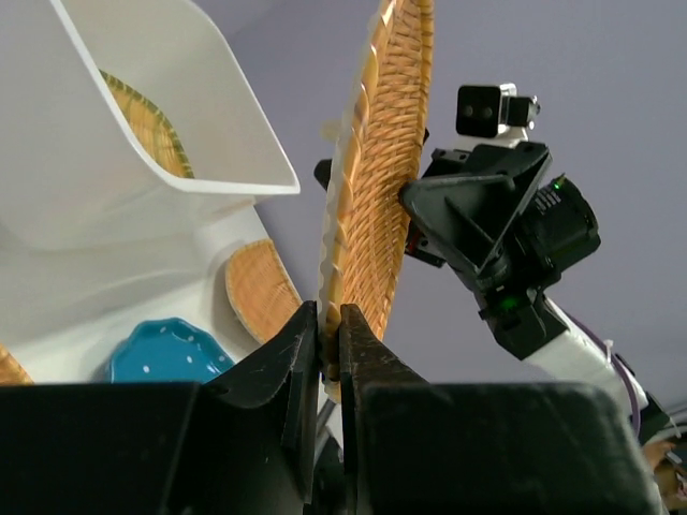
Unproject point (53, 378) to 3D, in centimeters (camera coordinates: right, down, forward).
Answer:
(-22.7, 8.9, 32.2)

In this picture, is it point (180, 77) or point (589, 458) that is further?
point (180, 77)

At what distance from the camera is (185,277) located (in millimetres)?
535

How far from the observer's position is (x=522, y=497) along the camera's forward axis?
2.9 cm

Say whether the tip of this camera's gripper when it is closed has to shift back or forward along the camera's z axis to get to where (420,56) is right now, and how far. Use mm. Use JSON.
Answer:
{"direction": "forward", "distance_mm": 40}

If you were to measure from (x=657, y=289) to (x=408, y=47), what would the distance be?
29.93 inches

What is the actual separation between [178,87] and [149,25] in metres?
0.09

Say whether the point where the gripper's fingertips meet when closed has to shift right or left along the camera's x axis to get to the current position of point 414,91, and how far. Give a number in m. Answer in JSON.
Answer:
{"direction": "right", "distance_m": 0.038}

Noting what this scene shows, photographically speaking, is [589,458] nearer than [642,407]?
Yes

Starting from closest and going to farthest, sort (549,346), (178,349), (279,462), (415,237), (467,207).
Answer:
(279,462) < (467,207) < (415,237) < (549,346) < (178,349)

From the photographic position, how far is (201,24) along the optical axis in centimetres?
55.2

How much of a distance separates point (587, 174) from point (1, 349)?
2.660 feet

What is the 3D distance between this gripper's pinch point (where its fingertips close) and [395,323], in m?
0.71

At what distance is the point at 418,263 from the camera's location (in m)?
0.81

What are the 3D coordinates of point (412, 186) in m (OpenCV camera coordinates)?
(0.035, -0.041, 0.221)

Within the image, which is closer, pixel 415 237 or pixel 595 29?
pixel 415 237

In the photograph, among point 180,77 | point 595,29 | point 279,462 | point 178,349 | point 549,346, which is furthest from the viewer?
point 595,29

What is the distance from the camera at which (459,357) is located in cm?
82.1

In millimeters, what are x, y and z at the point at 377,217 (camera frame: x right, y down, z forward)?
(14, -21, 188)

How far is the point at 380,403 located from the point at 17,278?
1.314 feet

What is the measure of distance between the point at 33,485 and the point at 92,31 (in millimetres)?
588

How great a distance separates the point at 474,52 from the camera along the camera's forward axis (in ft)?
2.40

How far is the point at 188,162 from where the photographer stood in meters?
0.57

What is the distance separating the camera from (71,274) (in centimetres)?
38.0

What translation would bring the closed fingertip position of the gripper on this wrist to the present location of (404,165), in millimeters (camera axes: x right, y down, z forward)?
(34, -65, 58)

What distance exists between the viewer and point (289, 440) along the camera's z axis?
67 mm

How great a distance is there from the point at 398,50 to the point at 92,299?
0.36 metres
